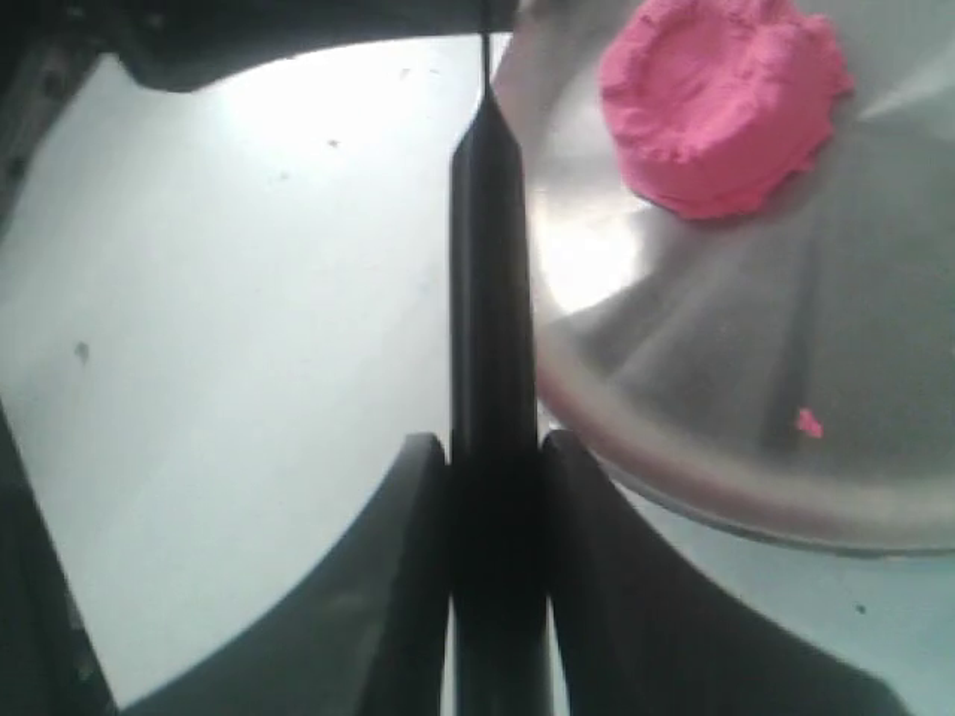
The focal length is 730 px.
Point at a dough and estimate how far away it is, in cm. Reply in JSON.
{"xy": [721, 90], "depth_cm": 22.4}
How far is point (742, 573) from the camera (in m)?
0.209
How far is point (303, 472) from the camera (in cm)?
30.8
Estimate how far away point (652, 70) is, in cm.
24.3
